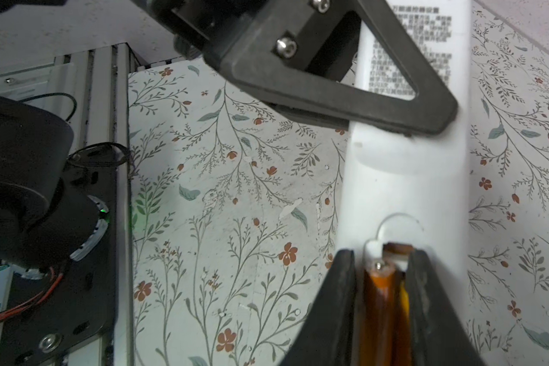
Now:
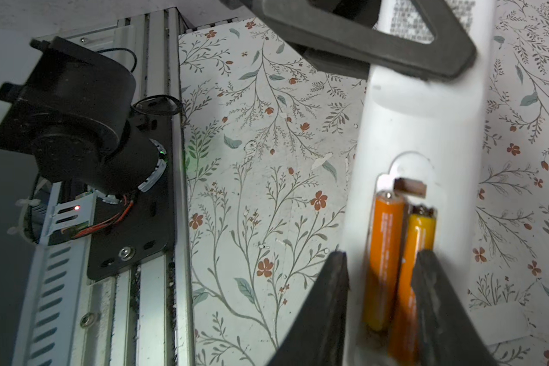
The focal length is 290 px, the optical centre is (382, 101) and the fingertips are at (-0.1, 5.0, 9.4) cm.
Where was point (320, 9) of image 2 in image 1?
[296, 69]
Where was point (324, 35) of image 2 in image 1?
[301, 97]
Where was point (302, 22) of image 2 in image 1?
[277, 84]
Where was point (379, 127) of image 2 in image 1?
[364, 188]
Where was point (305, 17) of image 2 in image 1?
[280, 79]
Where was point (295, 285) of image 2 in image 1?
[262, 357]
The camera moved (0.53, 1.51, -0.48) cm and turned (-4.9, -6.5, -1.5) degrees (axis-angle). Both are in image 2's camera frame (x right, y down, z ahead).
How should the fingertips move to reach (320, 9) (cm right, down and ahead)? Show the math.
Match in image 1: (296, 69)
Lens distortion: small, but non-square pixels can throw off triangulation
Depth by eye ≈ 11.0 cm
Right of the camera ≈ -2.4 cm
Down from the camera ≈ -3.3 cm
Offset = (right, down, depth) - fingertips = (-2.4, -3.3, 11.0) - (-0.1, 5.0, 9.4) = (-2.3, -8.3, 1.6) cm
Between the fingers? no
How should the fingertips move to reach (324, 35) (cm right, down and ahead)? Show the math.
Match in image 1: (301, 97)
Lens distortion: small, but non-square pixels can throw off triangulation
Depth by eye ≈ 11.0 cm
Right of the camera ≈ -2.2 cm
Down from the camera ≈ -2.3 cm
Offset = (right, down, depth) - fingertips = (-2.2, -2.3, 11.0) - (-0.1, 5.0, 9.4) = (-2.1, -7.3, 1.6) cm
Between the fingers? no
